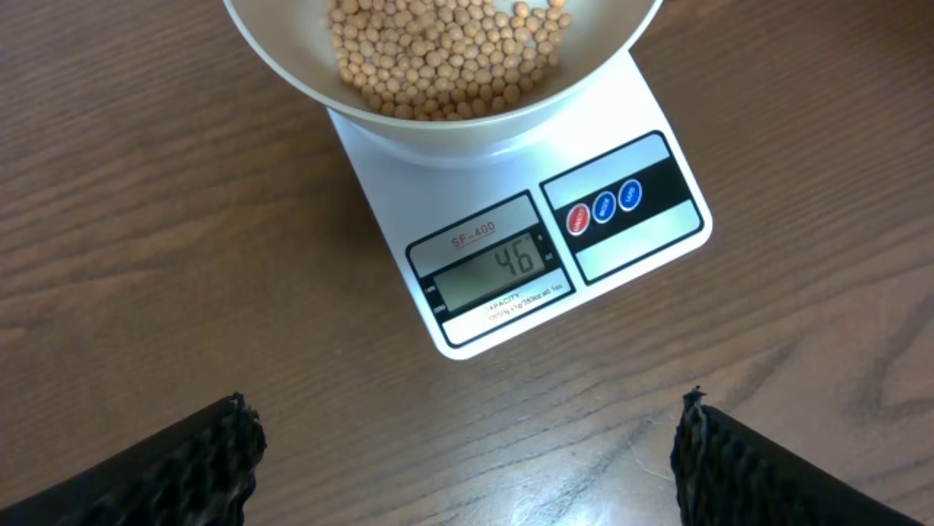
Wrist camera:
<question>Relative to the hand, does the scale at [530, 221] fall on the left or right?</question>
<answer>right</answer>
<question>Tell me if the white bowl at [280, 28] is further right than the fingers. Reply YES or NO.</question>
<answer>NO.</answer>
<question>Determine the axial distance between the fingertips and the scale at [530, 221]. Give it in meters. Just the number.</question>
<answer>0.147</answer>
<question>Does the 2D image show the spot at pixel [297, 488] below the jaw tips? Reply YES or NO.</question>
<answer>YES.</answer>
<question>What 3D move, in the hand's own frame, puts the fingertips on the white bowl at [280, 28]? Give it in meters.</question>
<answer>left 0.077, then up 0.074, then forward 0.145</answer>
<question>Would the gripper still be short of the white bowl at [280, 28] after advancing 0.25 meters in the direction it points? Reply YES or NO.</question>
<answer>NO.</answer>
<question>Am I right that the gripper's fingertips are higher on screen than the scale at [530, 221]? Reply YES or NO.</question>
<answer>NO.</answer>
